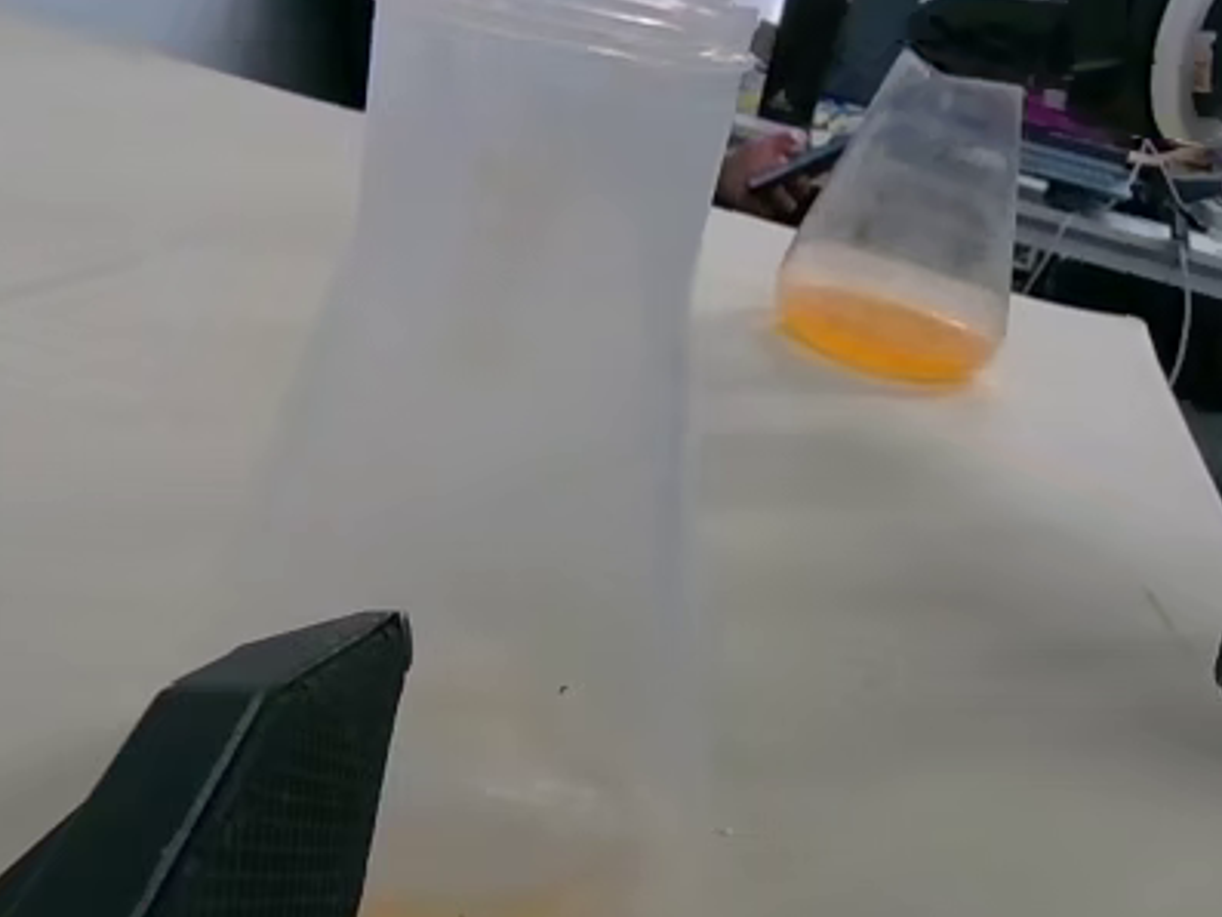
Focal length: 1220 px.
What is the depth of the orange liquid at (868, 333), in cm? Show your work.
Physical span ≈ 9.1 cm
Opposite edges: (780, 310), (982, 364)
Span in the image = √((982 - 780)² + (364 - 310)²) = 209 px
Distance = focal length × physical span / span in the image = 1220 × 9.1 / 209 = 53.1 cm
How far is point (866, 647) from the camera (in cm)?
32.5
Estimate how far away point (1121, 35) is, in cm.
39.0
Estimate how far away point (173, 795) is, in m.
0.07
